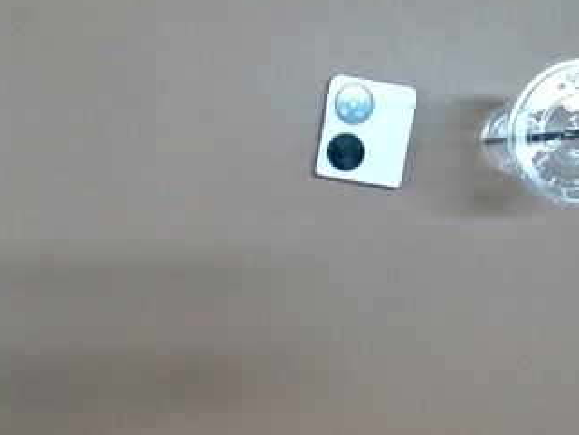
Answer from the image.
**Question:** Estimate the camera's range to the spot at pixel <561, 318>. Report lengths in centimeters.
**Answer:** 62.8 cm

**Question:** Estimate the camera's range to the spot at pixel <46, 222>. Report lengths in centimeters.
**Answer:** 62.5 cm

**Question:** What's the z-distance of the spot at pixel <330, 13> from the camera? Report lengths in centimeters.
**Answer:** 60.9 cm

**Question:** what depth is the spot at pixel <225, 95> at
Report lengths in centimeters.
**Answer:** 61.6 cm

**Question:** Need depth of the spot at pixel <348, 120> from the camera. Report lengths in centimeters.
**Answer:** 61.2 cm

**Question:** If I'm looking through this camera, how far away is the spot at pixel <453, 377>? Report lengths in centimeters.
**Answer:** 63.3 cm

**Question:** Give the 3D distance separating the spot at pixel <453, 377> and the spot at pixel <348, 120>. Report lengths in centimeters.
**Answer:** 25.2 cm

